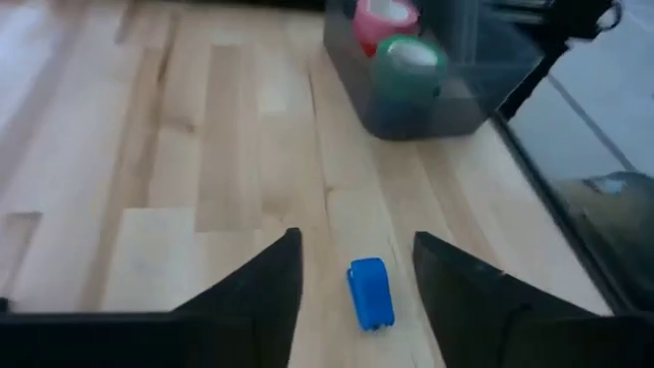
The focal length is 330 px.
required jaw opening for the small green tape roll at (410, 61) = 5.5 cm
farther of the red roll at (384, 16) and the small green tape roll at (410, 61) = The red roll
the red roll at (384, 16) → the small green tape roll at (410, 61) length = 8.4 cm
